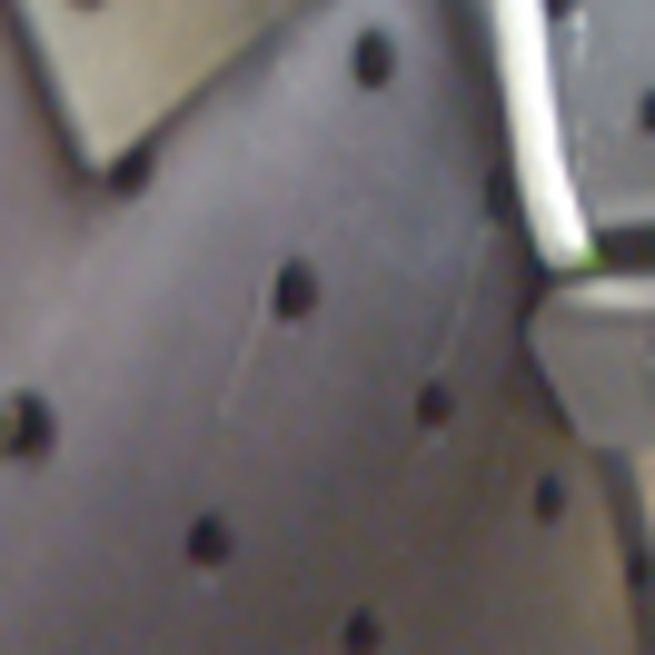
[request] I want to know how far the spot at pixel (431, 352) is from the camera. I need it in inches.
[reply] about 5.3 inches
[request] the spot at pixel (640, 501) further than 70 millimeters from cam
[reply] yes
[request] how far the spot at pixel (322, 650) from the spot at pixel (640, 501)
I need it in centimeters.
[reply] about 6.1 centimeters
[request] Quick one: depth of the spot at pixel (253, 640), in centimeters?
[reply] about 12.3 centimeters
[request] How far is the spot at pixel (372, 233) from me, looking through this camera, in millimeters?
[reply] about 130 millimeters
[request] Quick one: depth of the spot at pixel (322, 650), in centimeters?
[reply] about 12.8 centimeters
